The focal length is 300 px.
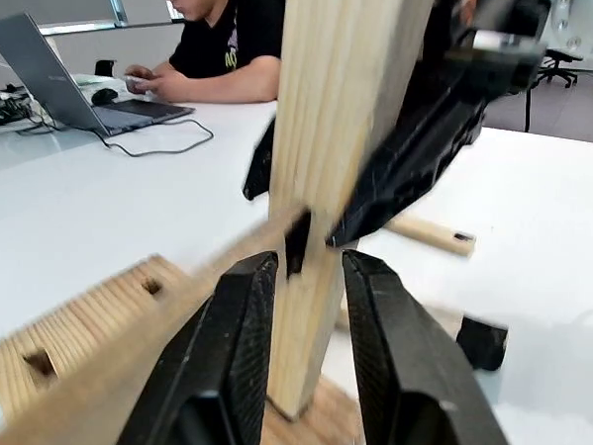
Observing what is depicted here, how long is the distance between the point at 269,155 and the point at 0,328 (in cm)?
29.3

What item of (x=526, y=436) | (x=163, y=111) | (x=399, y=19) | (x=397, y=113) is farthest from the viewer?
(x=163, y=111)

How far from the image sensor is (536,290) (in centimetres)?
24.5

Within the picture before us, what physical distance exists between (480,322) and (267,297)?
185 mm

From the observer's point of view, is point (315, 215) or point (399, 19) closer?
point (399, 19)

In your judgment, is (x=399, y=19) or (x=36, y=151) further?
(x=36, y=151)

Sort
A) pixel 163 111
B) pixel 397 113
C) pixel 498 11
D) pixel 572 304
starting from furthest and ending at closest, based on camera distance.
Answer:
pixel 163 111 → pixel 572 304 → pixel 498 11 → pixel 397 113

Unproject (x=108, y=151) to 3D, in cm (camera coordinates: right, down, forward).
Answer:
(-38.0, -14.2, 62.7)

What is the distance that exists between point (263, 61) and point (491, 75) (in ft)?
2.909

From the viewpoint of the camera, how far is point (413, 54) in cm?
9.4

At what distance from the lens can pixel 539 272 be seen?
261mm

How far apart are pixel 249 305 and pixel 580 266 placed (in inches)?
13.04

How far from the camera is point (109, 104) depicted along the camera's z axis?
97.2cm

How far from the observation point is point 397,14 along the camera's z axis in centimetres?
8.0

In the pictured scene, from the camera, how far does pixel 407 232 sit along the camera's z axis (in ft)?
1.045

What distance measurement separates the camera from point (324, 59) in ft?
0.319

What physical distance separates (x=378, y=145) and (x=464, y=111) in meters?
0.036

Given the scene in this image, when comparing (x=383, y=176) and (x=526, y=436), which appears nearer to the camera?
(x=383, y=176)

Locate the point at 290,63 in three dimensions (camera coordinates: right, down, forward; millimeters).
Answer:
(-2, -55, 107)

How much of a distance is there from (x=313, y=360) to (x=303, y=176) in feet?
0.290

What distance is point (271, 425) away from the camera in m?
0.153

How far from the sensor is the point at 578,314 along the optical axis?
22.1 cm

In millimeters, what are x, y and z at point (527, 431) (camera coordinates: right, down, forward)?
(131, 119, 159)
